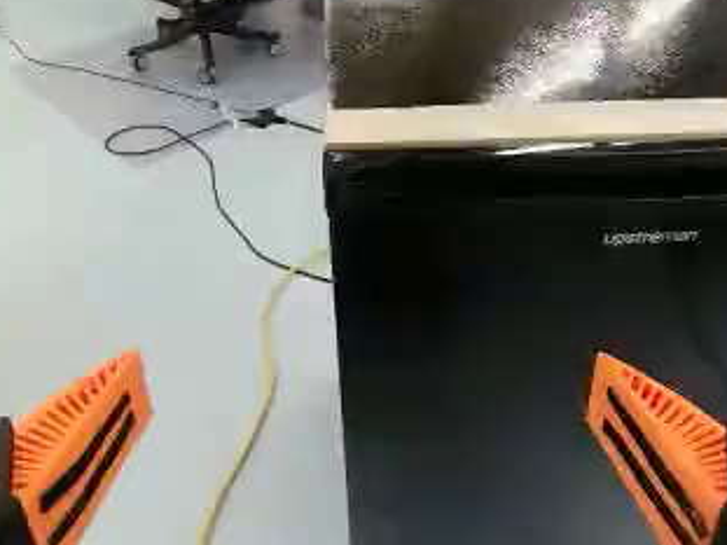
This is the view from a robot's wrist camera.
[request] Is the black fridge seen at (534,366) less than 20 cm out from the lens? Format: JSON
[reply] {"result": false}
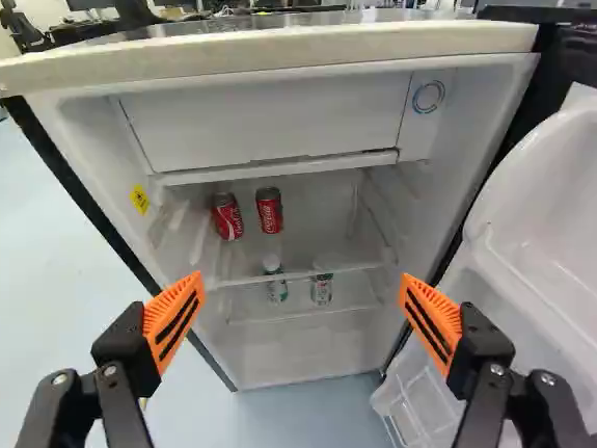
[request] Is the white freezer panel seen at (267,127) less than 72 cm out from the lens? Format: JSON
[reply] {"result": true}
